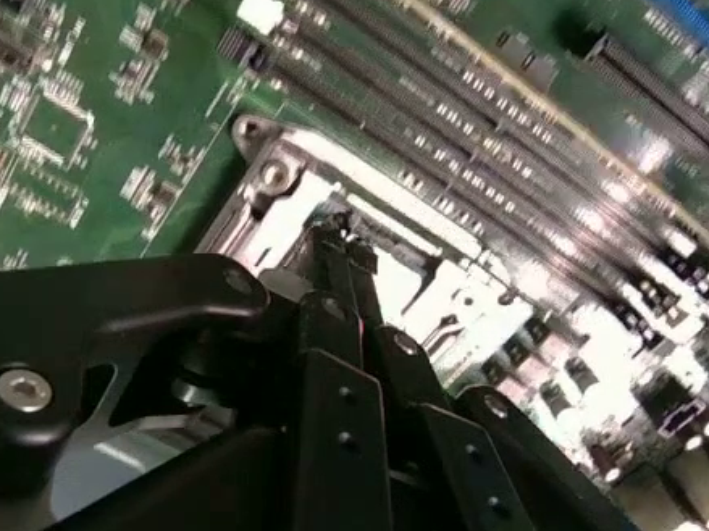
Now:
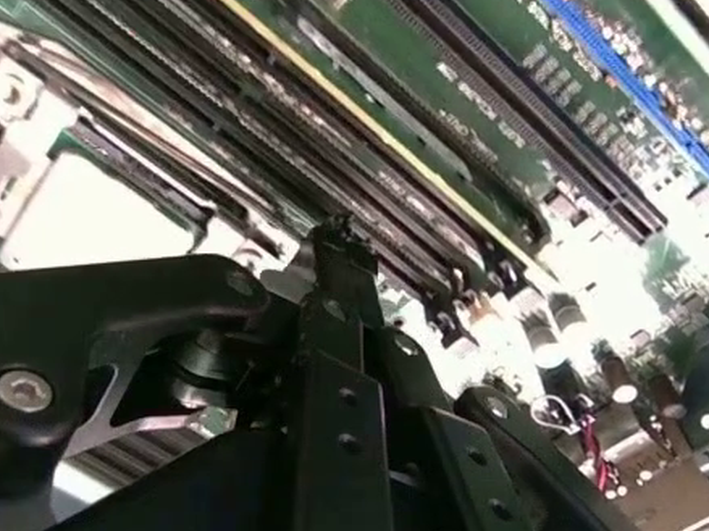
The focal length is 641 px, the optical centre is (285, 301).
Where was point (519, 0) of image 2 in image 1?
[693, 62]
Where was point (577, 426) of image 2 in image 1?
out of view
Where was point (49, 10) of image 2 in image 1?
[313, 106]
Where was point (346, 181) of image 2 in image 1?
[549, 218]
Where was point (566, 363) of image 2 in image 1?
out of view
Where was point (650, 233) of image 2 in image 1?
out of view
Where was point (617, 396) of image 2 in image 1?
out of view
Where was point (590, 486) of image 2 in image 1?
on the gripper
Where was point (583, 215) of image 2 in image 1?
out of view
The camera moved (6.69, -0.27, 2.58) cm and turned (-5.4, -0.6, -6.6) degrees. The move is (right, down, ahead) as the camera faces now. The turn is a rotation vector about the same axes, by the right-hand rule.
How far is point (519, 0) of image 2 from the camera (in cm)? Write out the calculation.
In image 1: (693, 62)
Lens distortion: small
Without the rotation = (693, 62) rotated by (5.4, 0.6, 6.6) degrees = (748, 41)
Parallax in x = 748 − 519 = 229 px
Pixels from centre = 748 − 285 = 463 px
Depth = (focal length × move right − pixels from centre × move ahead) ÷ parallax = (641 × 6.69 − 463 × 2.58) ÷ 229 = (4288.29 − 1194.54) ÷ 229 = 3093.75 ÷ 229 = 13.5 cm
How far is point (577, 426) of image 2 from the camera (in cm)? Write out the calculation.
In image 1: out of view, so can't triangulate
Depth by eye ≈ 17.2 cm
